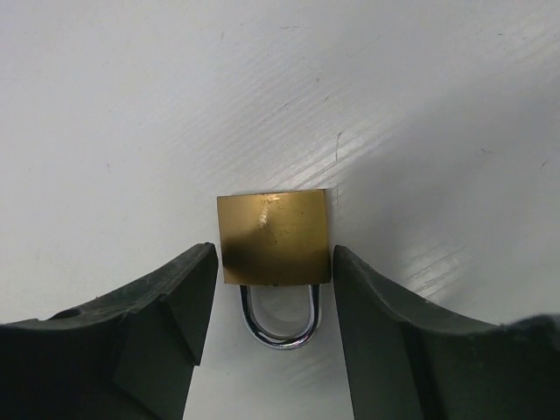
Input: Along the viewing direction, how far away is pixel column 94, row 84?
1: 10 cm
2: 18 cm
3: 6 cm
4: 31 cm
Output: 2: 18 cm
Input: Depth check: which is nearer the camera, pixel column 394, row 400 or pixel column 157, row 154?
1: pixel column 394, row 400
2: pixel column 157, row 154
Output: 1: pixel column 394, row 400
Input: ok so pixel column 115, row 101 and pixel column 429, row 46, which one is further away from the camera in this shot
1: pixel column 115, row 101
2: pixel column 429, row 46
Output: 1: pixel column 115, row 101
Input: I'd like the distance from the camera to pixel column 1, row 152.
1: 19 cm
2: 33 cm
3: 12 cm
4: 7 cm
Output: 1: 19 cm
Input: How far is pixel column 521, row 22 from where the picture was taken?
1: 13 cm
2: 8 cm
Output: 1: 13 cm
